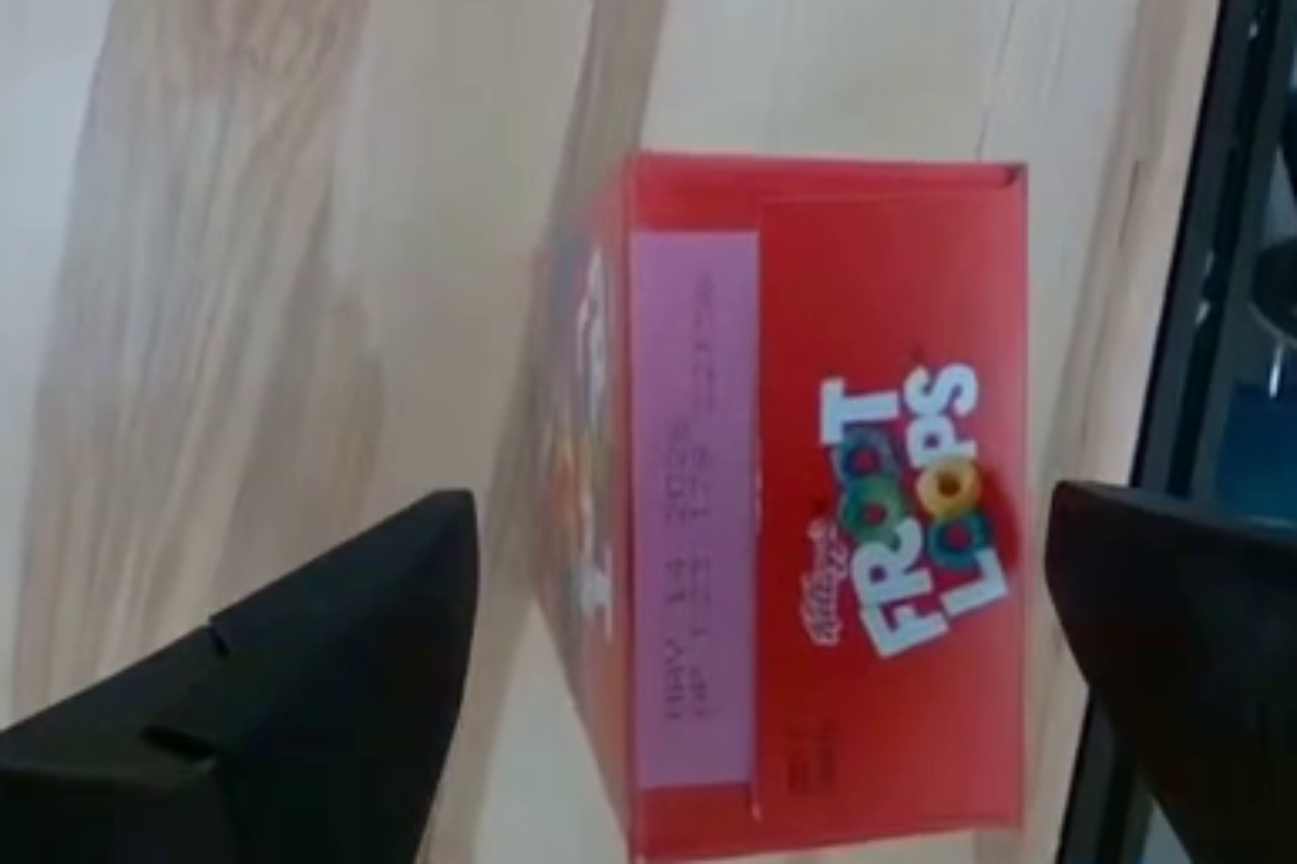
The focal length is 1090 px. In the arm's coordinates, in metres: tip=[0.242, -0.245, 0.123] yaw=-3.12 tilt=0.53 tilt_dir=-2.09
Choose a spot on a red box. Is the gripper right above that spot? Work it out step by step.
Red box: at (781, 401)
Going straight down, the gripper lands at: (762, 540)
Offset right in the image ≈ 0.001 m
Offset up in the image ≈ 0.014 m
Image right, in the arm's axes = (cos(yaw), sin(yaw)) = (cos(-3.12), sin(-3.12)) = (-1.000, -0.022)
Image up, in the arm's axes = (-sin(yaw), cos(yaw)) = (0.022, -1.000)
Move = offset right × image right + offset up × image up = 0.001 × (-1.000, -0.022) + 0.014 × (0.022, -1.000) = (-0.001, -0.014) m
Target = tip + move = (0.242, -0.245) + (-0.001, -0.014) = (0.241, -0.259) m
Distance to move = √((-0.001)² + (-0.014)²) = 0.014 m
Lined up (within 0.02 m)? 0.014 < 0.02, so yes
